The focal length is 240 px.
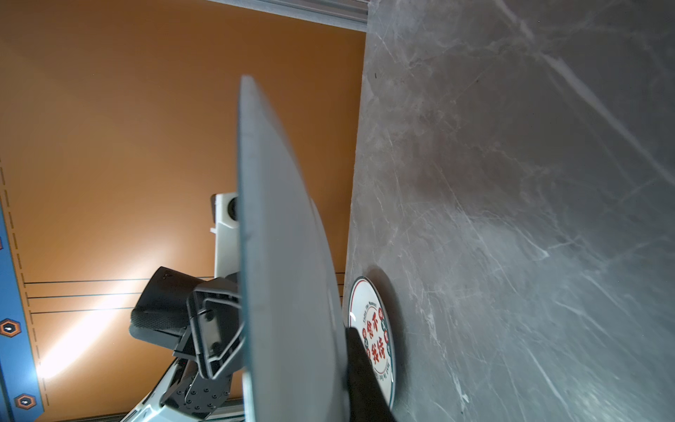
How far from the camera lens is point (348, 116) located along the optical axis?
606 mm

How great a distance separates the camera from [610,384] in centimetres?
12.8

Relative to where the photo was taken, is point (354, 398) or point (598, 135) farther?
point (598, 135)

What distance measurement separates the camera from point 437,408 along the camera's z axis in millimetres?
260

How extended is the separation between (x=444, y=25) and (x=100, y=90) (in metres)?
0.651

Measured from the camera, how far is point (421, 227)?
0.299 m

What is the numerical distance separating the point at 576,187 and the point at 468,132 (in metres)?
0.102

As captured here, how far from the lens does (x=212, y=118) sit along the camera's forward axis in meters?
0.548

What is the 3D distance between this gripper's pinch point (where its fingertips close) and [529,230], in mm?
169

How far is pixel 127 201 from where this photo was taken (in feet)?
1.798

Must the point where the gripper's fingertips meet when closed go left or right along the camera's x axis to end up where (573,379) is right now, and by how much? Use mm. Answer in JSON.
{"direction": "right", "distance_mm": 150}

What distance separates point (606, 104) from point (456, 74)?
0.454 ft

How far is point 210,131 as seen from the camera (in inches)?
21.73

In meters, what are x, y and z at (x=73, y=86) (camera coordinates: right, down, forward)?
(-0.524, -0.226, 0.485)

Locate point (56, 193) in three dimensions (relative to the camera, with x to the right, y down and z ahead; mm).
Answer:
(-597, -22, 517)

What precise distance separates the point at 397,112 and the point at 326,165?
0.279 meters

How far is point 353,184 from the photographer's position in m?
0.565

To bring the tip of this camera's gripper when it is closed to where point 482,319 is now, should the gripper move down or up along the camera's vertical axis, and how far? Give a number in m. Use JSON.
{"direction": "down", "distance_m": 0.045}

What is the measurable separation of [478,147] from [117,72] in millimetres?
677

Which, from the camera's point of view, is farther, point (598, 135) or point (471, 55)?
point (471, 55)

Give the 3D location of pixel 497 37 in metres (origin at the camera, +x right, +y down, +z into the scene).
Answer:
(0.144, -0.134, 0.203)

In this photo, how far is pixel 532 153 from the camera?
172 millimetres

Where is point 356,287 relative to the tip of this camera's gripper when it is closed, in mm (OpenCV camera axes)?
(54, 103, 372)

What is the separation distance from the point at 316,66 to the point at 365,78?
0.447 ft

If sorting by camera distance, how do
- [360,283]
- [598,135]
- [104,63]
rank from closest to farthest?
[598,135] → [360,283] → [104,63]

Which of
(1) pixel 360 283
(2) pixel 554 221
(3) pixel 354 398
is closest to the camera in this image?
(3) pixel 354 398

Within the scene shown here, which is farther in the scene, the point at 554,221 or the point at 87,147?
the point at 87,147
